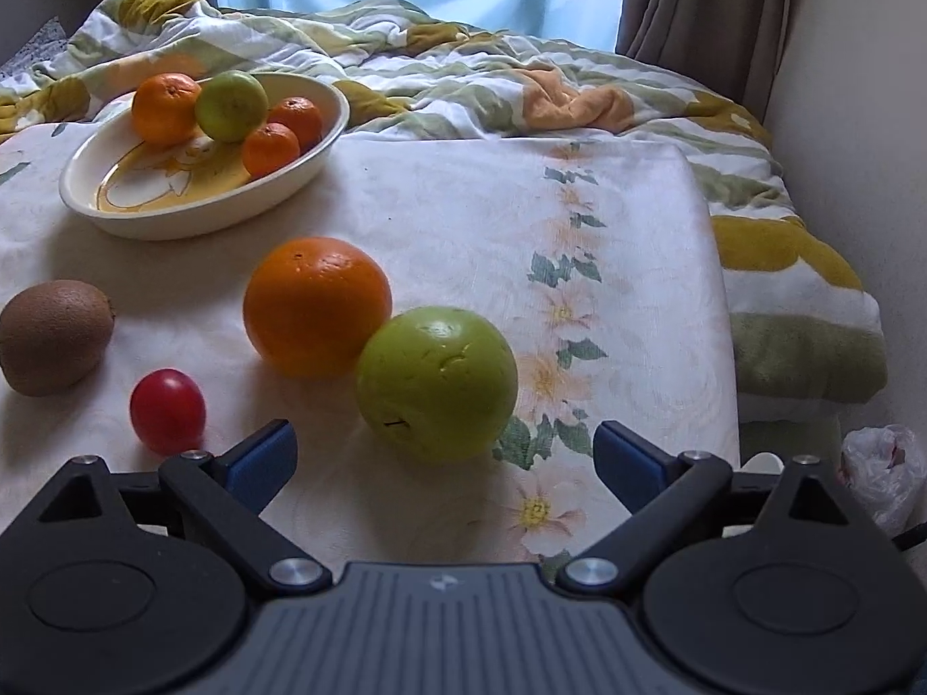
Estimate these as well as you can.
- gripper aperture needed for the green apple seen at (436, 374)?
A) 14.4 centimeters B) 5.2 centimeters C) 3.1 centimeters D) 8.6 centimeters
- B)
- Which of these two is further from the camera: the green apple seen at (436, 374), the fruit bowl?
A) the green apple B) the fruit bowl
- B)
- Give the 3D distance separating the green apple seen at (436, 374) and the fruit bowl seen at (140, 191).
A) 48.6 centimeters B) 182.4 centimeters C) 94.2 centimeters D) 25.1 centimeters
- D)
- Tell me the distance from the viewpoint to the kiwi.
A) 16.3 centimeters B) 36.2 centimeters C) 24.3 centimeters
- A)
